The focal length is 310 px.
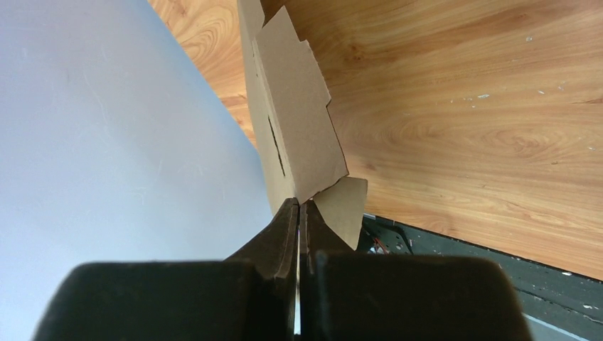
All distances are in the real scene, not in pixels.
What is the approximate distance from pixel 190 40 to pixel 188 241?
1.430 ft

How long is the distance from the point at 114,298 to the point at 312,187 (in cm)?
11.8

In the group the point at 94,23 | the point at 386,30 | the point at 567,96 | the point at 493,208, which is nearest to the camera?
the point at 567,96

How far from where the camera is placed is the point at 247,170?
769 millimetres

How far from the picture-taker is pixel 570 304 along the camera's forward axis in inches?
12.98

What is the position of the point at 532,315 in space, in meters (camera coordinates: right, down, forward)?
(0.300, 0.187, 0.386)

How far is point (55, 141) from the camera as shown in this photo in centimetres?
55.2

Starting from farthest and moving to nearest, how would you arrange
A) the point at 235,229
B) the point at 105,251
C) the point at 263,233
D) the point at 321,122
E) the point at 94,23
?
the point at 235,229 → the point at 105,251 → the point at 94,23 → the point at 321,122 → the point at 263,233

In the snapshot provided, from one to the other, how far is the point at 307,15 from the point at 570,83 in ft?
0.75

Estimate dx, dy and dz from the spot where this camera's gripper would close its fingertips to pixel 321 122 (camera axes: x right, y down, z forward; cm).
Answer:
(1.8, -4.2, 1.2)

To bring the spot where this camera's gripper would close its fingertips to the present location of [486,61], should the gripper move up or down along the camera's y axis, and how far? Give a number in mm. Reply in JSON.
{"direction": "up", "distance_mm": 97}

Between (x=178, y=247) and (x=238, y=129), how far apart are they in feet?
1.01

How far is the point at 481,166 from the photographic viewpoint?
292 mm

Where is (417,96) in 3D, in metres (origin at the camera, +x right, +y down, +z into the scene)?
(0.112, -0.069, 0.288)

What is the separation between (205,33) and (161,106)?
0.22m

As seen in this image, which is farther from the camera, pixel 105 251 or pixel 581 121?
pixel 105 251

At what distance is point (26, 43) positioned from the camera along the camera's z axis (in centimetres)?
51.7

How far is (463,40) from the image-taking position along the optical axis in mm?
223

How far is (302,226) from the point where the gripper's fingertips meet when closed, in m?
0.04

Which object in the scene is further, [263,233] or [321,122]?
[321,122]

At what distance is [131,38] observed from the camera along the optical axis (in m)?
0.60

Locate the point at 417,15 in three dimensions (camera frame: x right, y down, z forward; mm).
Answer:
(92, -119, 234)

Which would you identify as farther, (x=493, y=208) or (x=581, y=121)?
(x=493, y=208)

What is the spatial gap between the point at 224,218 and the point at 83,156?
1.053 ft

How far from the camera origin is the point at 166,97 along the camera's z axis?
2.117 feet

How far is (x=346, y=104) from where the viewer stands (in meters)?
0.37

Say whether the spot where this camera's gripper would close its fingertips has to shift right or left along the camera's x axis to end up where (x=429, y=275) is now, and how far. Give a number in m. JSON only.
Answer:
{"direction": "right", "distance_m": 0.020}
